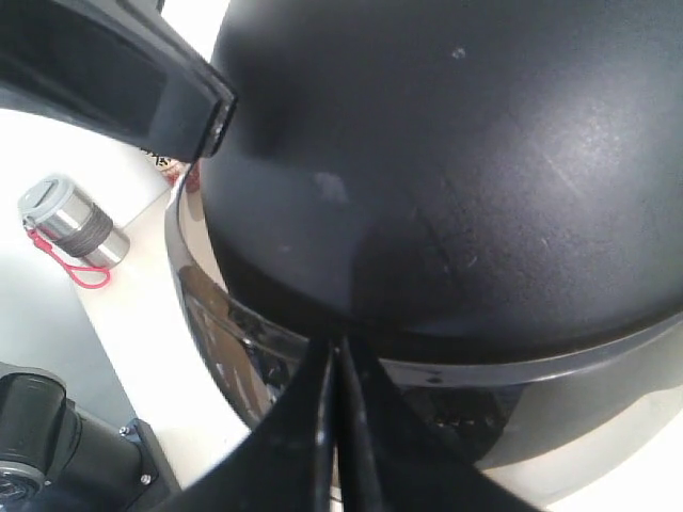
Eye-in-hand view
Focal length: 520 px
**Question:** Looking at the picture, what's the actual width of the steel bottle at (69, 223) in m?
**Answer:** 0.081 meters.

